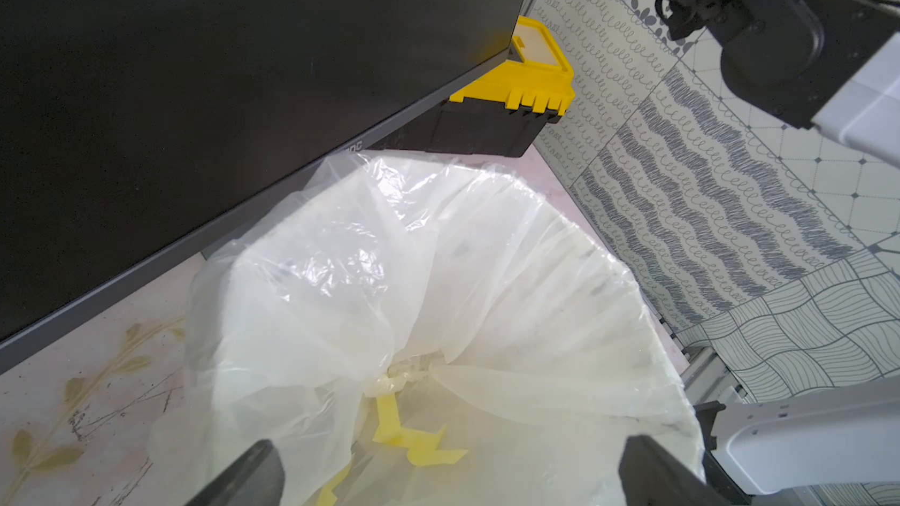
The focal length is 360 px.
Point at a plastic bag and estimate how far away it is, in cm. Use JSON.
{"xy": [414, 266], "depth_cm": 20.8}
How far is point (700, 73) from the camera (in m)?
0.59
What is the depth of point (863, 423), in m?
0.28
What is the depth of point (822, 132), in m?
0.20
